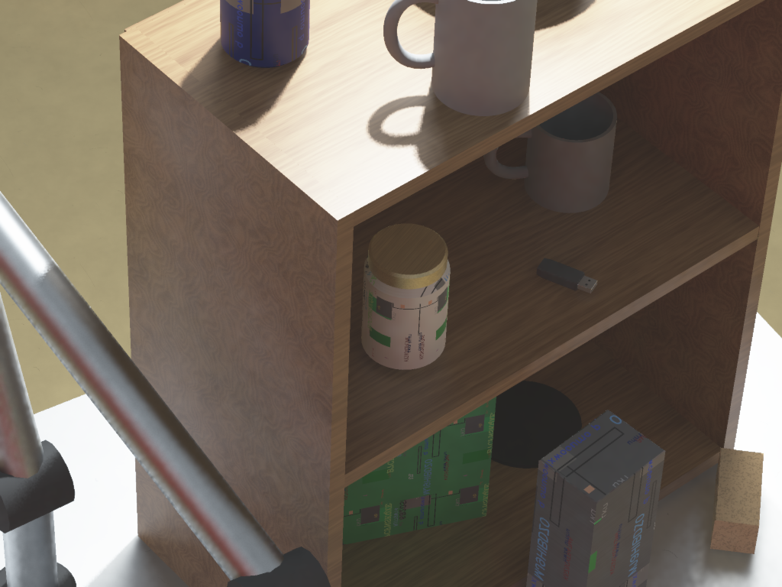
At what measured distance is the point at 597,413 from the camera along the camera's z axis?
2677 millimetres

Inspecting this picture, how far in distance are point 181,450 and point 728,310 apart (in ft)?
1.807

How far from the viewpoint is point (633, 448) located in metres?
2.430

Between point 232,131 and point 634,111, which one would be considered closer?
point 232,131

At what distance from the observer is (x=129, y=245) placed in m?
2.337

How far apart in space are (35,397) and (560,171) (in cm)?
151.5

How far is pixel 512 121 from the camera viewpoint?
2.141 m

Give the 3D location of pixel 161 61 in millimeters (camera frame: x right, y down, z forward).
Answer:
(-164, -165, 2174)

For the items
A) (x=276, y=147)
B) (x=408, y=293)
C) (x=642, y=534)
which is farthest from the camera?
(x=642, y=534)

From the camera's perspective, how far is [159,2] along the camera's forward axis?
4380mm

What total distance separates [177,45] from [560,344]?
0.398 m

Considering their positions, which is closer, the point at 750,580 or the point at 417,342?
the point at 417,342

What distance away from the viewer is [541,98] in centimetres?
216.0

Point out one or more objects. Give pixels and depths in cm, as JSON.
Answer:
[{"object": "box", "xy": [737, 501], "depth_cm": 258.0}, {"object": "mug", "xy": [567, 157], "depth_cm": 242.7}]

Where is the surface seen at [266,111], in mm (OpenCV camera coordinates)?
(-88, -127, 2140)

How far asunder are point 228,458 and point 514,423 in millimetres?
374

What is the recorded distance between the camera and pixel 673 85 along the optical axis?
2471 mm

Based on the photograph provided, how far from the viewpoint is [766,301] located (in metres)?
3.985
